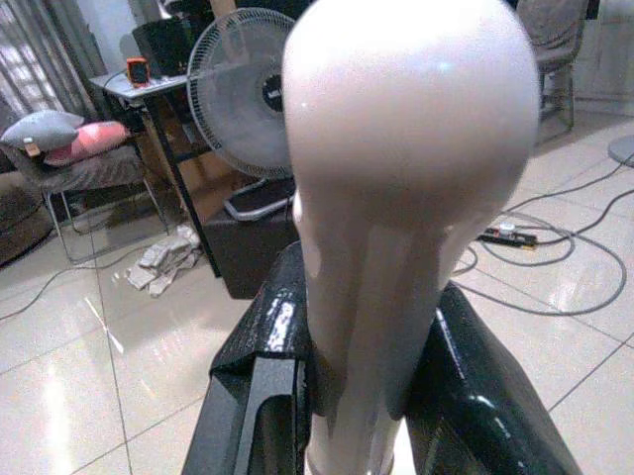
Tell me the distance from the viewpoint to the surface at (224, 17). 89.0 cm.
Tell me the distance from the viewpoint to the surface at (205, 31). 87.5 cm.
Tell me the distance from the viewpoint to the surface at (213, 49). 88.7 cm.
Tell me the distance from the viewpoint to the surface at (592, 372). 81.8 cm.
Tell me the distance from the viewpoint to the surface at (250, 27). 91.8 cm.
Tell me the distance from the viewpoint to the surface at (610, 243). 109.1 cm.
